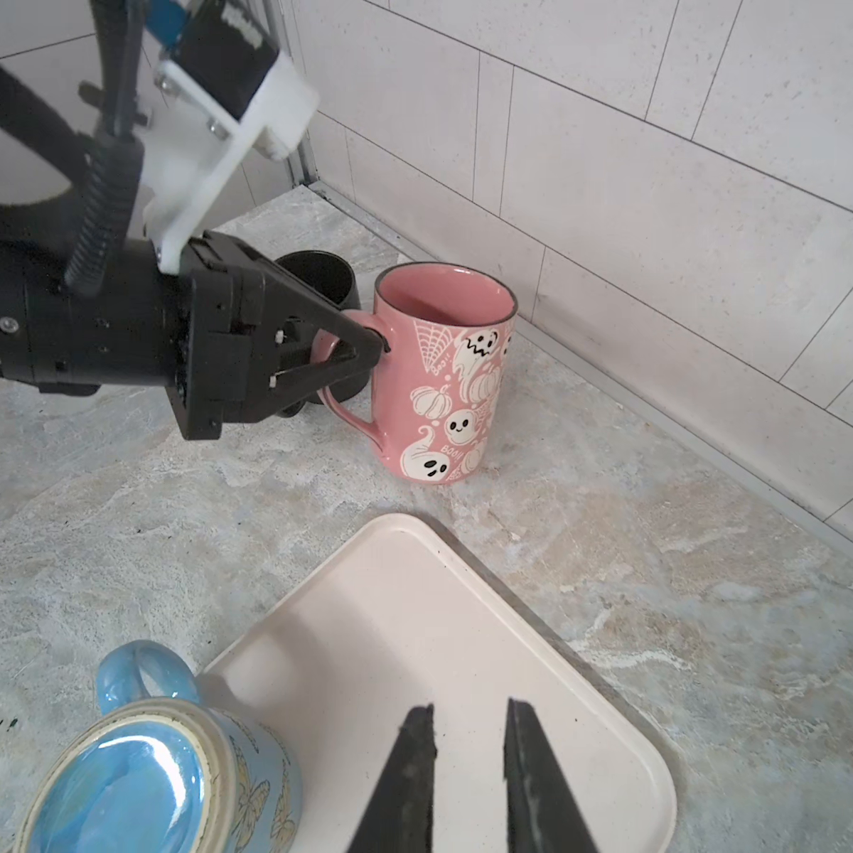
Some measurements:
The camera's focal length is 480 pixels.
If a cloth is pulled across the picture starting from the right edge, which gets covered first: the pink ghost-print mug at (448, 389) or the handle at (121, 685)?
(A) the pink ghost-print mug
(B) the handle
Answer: (A) the pink ghost-print mug
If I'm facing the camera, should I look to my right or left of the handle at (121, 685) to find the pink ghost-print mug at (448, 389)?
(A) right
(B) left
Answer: (B) left
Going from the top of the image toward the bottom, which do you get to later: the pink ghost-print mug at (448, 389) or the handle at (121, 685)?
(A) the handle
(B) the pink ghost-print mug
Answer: (A) the handle
